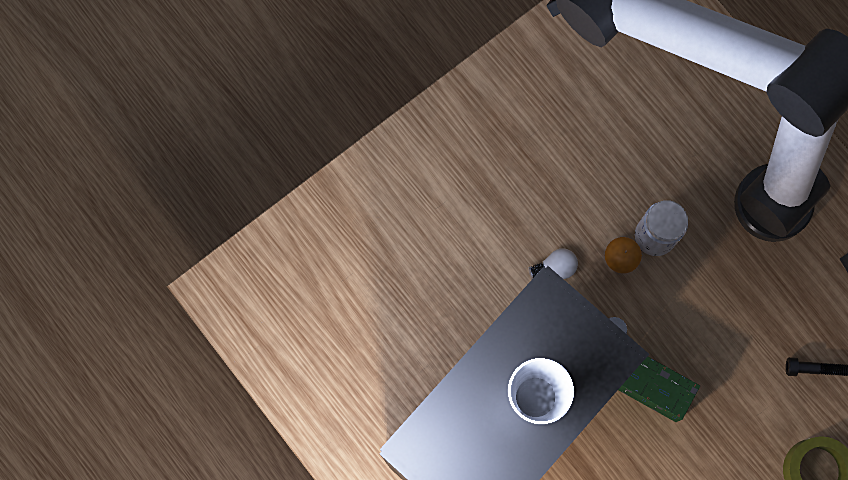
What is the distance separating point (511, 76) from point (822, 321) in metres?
0.673

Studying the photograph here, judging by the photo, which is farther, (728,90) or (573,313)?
(728,90)

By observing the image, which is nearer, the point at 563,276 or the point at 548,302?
the point at 548,302

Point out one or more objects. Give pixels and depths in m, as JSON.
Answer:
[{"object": "box", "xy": [661, 389], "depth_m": 2.409}, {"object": "bulb", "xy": [557, 262], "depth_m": 2.470}]

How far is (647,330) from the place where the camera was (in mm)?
2497

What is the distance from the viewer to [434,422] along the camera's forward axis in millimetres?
1951

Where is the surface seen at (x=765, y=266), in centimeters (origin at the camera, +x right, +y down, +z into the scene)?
(57.9, 4.5, 251.7)

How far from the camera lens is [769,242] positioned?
99.39 inches

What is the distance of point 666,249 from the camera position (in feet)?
8.069

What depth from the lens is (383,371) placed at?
248.6 centimetres

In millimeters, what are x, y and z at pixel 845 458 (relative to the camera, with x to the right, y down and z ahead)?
(683, 354, 2408)

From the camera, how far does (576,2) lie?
2156 mm

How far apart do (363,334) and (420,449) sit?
574 millimetres

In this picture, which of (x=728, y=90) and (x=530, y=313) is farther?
(x=728, y=90)

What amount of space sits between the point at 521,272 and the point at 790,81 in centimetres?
68.5

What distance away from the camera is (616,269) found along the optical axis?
247.8cm

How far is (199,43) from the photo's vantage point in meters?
3.420

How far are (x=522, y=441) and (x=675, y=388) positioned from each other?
541 mm
